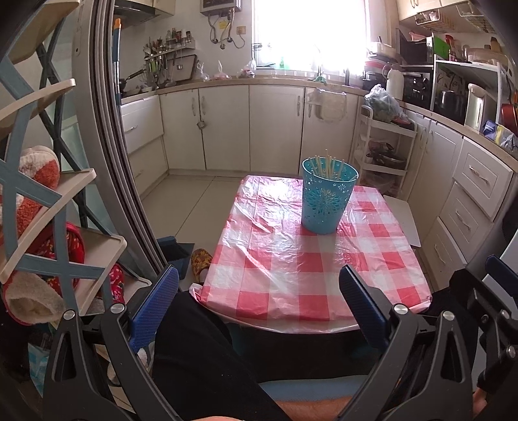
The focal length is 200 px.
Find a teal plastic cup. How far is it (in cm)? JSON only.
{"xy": [327, 197], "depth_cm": 40.7}
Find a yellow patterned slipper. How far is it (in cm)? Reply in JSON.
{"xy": [201, 260], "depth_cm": 82.4}
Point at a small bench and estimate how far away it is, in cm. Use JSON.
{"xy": [310, 278], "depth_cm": 37.3}
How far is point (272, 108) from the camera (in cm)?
121.2
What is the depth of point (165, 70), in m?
1.397
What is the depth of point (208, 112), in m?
1.283
